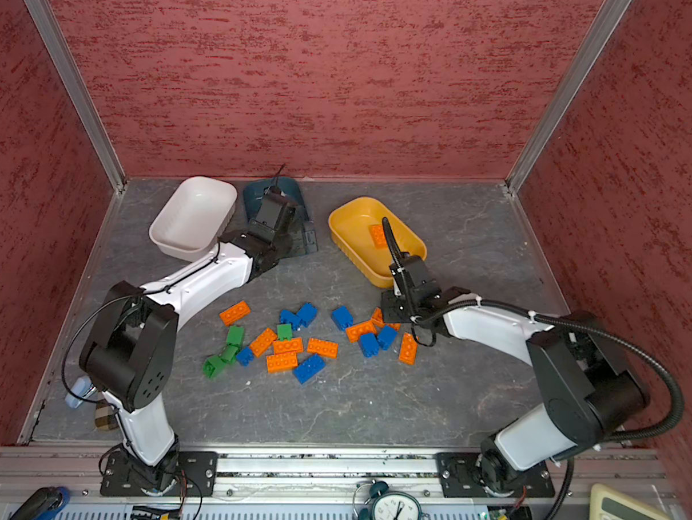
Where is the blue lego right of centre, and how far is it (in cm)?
(342, 315), 97.4 cm
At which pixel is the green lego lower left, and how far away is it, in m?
(213, 365), 0.863 m
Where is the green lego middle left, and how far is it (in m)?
(226, 355), 0.891 m
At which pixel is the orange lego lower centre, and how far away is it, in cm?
(275, 364), 87.3 cm
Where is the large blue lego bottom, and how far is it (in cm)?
(305, 372), 86.6 cm
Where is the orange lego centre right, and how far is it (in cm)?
(329, 350), 90.2 cm
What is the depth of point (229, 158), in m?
1.217
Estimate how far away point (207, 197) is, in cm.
116.9
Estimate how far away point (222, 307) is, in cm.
97.9
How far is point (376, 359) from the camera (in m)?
0.898
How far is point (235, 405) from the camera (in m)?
0.844
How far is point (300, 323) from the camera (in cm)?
94.1
